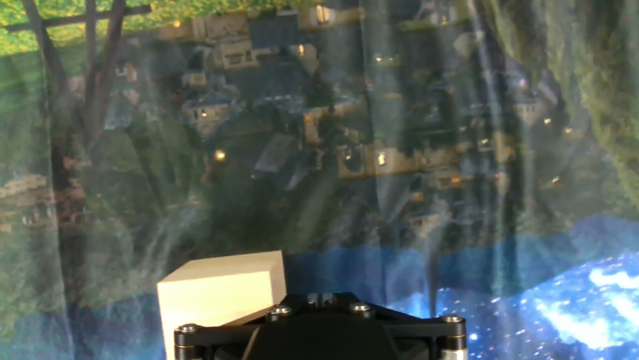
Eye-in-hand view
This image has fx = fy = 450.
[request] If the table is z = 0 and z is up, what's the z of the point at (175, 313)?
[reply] ~5.8 cm.
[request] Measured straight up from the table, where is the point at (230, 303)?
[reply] ~5.7 cm.
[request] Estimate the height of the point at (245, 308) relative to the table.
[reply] ~5.7 cm.
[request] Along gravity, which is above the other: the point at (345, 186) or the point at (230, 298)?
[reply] The point at (230, 298).
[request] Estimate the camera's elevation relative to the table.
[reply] ~29.4 cm.
